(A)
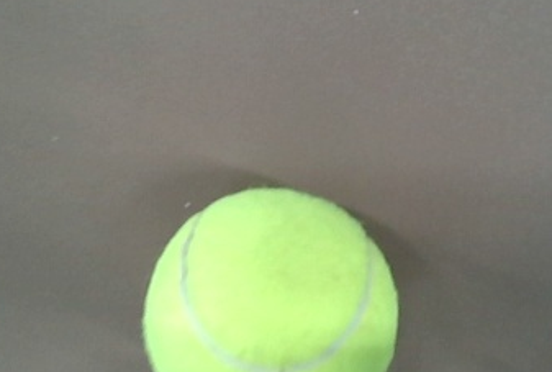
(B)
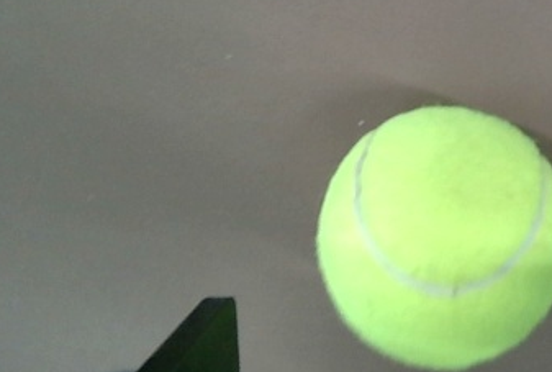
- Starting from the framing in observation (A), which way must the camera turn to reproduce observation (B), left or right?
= left
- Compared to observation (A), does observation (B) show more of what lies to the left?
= yes
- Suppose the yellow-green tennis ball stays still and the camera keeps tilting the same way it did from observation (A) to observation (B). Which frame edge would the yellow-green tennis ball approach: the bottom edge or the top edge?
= the top edge
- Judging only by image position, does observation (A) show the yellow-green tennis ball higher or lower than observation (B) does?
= lower
